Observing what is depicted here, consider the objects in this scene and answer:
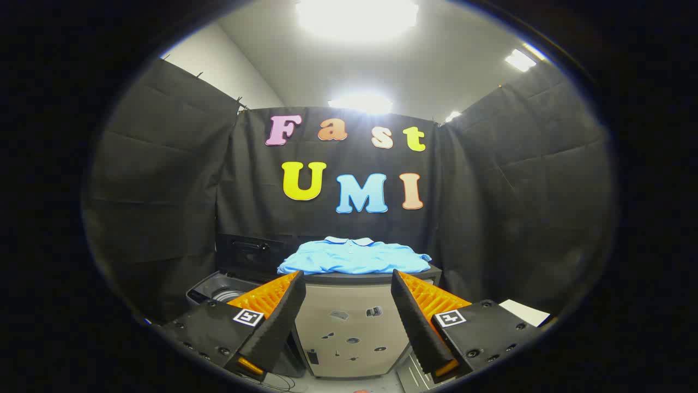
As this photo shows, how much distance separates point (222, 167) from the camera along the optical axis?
41.20 inches

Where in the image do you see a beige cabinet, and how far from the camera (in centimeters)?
(349, 327), 36.9 centimeters

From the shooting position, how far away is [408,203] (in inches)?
48.18

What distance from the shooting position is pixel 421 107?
2.60 meters

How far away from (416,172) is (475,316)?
1318 mm

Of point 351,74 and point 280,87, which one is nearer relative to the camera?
point 351,74

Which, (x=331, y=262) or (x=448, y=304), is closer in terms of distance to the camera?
(x=448, y=304)

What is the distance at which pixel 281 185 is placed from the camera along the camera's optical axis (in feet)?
3.93

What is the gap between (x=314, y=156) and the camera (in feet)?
4.15

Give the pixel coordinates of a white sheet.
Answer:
(524,311)

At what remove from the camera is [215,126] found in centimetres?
93.5

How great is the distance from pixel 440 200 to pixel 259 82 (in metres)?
2.93

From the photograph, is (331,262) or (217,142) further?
(217,142)

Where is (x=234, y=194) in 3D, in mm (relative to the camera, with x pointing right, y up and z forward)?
(-837, 73, 1052)

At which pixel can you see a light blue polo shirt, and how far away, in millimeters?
(354, 257), 484 millimeters

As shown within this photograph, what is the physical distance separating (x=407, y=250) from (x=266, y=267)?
1.839 feet

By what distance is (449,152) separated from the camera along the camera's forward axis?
47.16 inches

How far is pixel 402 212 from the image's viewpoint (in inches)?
47.93

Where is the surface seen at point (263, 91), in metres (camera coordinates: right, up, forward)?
(-1.377, 1.945, 1.931)

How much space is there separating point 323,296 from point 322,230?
0.83 m

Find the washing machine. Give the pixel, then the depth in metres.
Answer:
(218, 290), 0.488 metres
